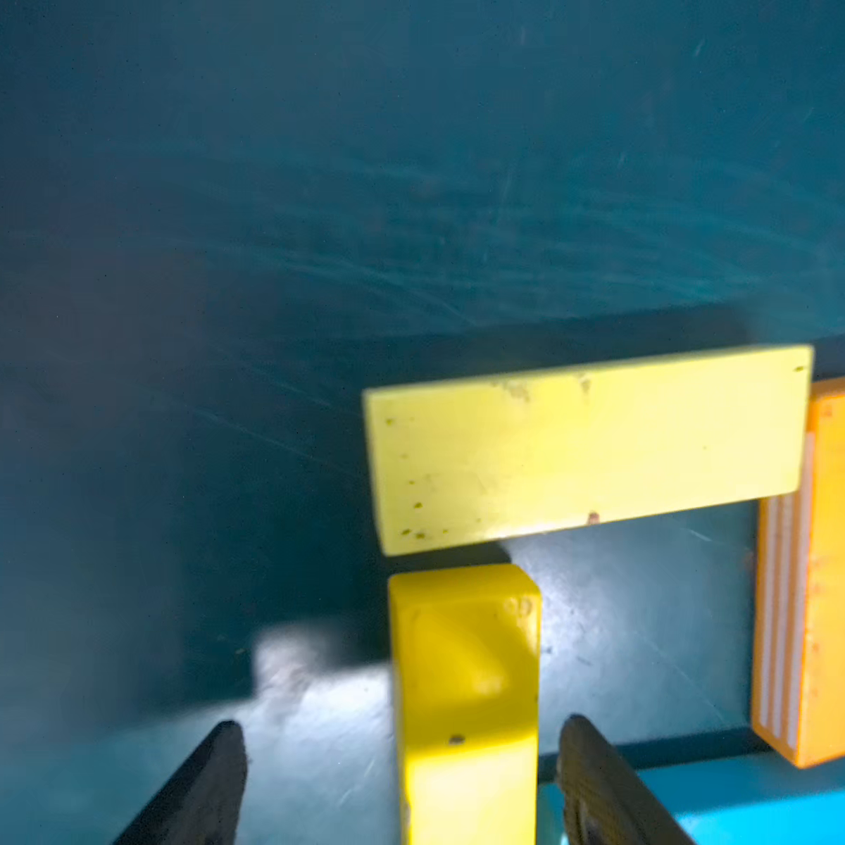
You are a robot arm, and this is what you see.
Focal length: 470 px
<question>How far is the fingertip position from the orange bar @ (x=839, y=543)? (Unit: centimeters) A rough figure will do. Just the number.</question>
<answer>10</answer>
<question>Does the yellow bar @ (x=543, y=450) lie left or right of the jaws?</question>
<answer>right</answer>
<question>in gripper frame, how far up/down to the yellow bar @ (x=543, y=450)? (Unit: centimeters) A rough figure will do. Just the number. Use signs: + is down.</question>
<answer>-5</answer>
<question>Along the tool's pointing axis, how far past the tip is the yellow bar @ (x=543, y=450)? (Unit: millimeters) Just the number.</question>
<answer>20</answer>
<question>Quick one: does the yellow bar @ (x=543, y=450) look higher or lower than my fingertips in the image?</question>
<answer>higher</answer>
